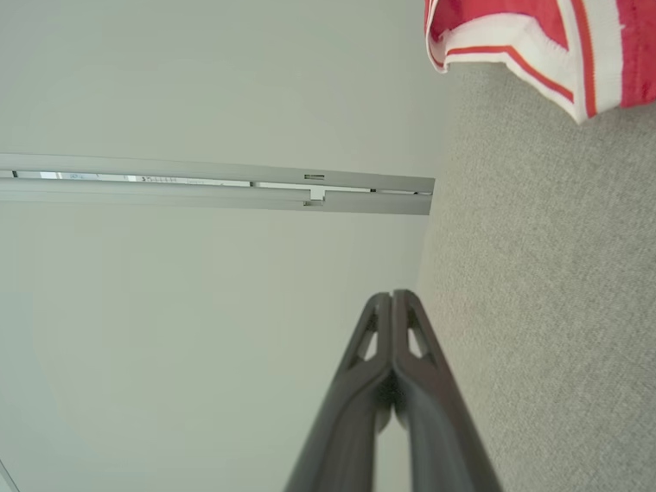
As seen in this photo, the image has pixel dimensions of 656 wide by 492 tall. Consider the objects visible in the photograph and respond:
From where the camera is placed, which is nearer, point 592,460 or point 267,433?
point 592,460

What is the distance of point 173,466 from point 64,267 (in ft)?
1.865

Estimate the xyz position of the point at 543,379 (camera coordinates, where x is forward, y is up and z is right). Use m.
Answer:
(0.205, -0.068, 0.110)

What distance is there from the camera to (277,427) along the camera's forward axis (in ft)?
3.380

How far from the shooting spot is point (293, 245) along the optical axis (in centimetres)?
82.2

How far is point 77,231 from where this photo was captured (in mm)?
793

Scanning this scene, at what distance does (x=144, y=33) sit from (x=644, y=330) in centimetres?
73.4

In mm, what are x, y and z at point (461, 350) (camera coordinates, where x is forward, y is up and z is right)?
(308, -79, 99)

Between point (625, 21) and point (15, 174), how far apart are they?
2.854 ft

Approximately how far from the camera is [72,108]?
71.7 cm

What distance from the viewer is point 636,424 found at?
0.147 meters

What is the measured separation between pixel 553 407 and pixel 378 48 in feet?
2.035

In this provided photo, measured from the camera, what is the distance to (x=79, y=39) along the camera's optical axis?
67.3cm

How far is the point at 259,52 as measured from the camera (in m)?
0.683

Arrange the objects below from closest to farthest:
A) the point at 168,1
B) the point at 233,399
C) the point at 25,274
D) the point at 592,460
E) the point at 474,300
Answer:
1. the point at 592,460
2. the point at 474,300
3. the point at 168,1
4. the point at 25,274
5. the point at 233,399

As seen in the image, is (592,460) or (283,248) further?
(283,248)

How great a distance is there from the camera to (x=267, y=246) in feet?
2.686

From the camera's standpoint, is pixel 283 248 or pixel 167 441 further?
pixel 167 441

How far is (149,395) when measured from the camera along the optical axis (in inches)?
37.64

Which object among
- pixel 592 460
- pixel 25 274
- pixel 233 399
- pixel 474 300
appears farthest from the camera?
pixel 233 399

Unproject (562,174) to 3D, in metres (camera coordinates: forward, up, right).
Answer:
(0.201, 0.035, 0.115)

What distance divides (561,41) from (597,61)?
0.73 inches

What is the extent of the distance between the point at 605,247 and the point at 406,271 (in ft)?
2.255
